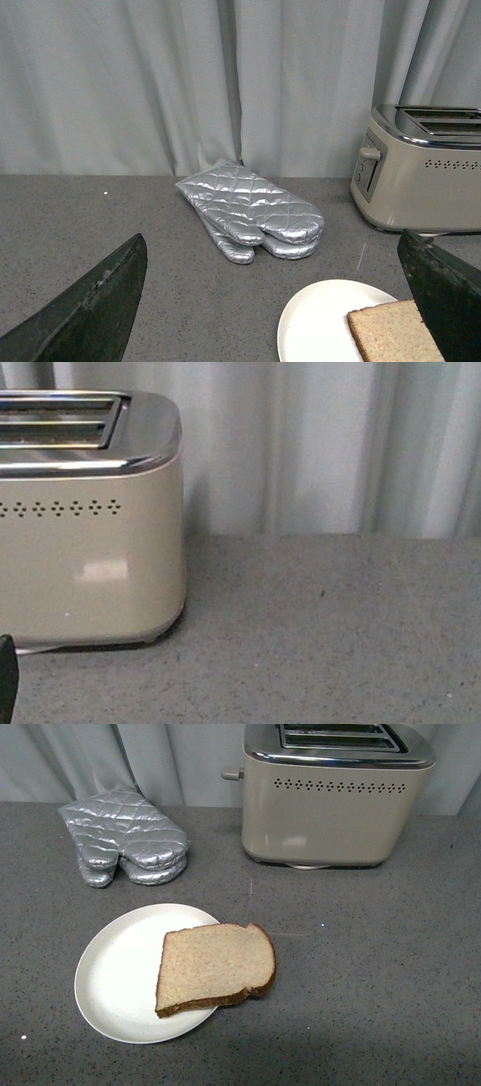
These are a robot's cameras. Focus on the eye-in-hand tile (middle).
State the lateral offset of the toaster near column 21, row 529 with respect to the gripper tips. [cm] No need to be exact. Probably 14 centimetres left.
How far from the camera would you say the toaster near column 21, row 529 is? [cm] No need to be exact. Around 43 centimetres.
